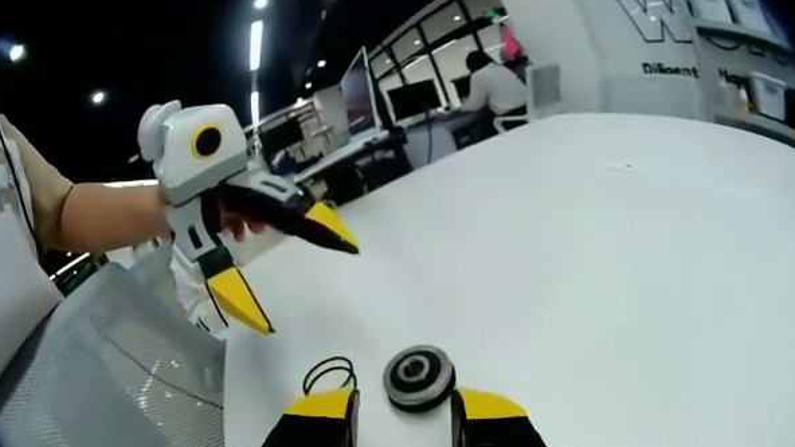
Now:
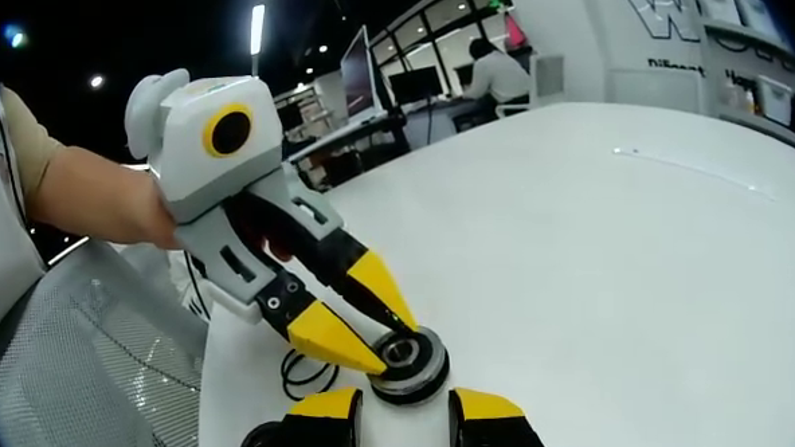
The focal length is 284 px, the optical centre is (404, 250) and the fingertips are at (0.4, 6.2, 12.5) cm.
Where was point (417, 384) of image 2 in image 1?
[427, 395]
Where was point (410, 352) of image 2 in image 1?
[421, 368]
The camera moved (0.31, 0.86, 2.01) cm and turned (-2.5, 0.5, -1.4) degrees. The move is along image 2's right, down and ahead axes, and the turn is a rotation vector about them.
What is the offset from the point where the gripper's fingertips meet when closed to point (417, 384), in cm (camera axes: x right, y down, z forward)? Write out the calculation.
Same point in image 1: (427, 395)
Lens distortion: small
Corrected for the turn = (427, 395) rotated by (2.5, -0.5, 1.4) degrees = (421, 380)
Shift in x = 421 - 417 = 4 px, too small to triangulate
Estimated depth ~ 12.0 cm
Right of the camera ~ 0.6 cm
Down from the camera ~ 6.1 cm
From the fingertips = (right, down, depth) - fingertips = (0.6, 6.1, 12.0) - (0.4, 6.2, 12.5) = (0.2, -0.1, -0.5) cm
Between the fingers? yes
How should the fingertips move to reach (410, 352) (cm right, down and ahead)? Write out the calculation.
Same point in image 1: (421, 368)
Lens distortion: small
Corrected for the turn = (421, 368) rotated by (2.5, -0.5, 1.4) degrees = (416, 354)
Shift in x = 416 - 410 = 6 px, too small to triangulate
Estimated depth ~ 13.3 cm
Right of the camera ~ 0.3 cm
Down from the camera ~ 5.0 cm
From the fingertips = (right, down, depth) - fingertips = (0.3, 5.0, 13.3) - (0.4, 6.2, 12.5) = (-0.1, -1.2, 0.8) cm
Between the fingers? maybe
